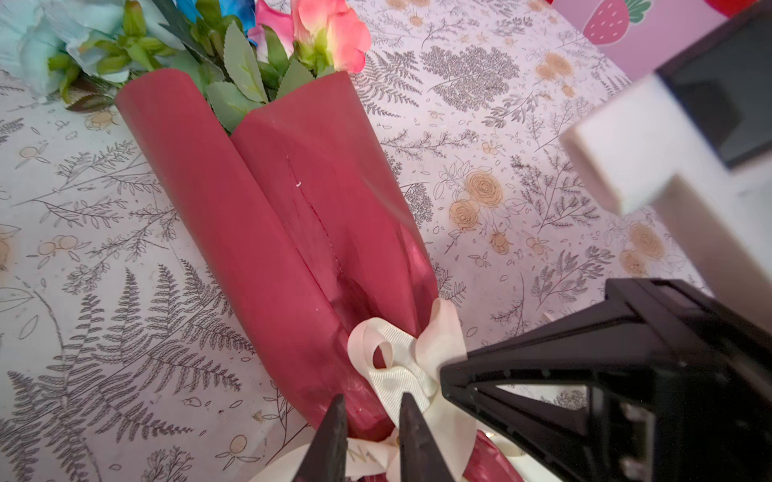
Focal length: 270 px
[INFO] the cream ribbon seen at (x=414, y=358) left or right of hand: Right.
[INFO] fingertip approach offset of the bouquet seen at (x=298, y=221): 9 centimetres.
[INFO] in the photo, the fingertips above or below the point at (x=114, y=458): Above.
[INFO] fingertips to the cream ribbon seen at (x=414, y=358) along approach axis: 4 centimetres.
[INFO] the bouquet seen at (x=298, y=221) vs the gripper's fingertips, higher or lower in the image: Higher.
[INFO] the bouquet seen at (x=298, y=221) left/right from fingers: Left 4 centimetres.
